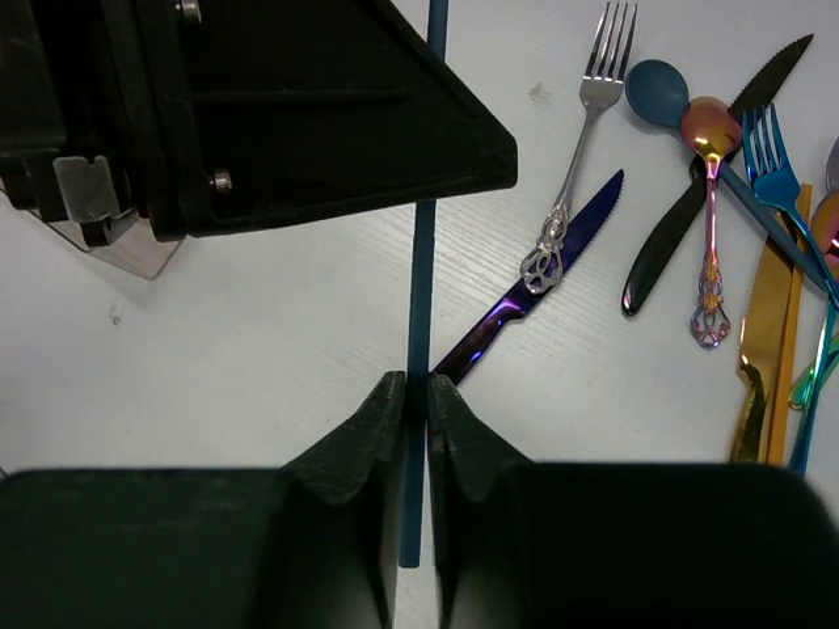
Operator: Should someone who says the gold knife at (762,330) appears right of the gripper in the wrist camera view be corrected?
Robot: No.
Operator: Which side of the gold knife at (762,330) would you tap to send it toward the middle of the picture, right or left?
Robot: Right.
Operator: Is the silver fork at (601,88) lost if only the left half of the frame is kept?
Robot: Yes.
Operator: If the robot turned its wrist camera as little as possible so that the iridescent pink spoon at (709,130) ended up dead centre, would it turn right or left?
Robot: Right.
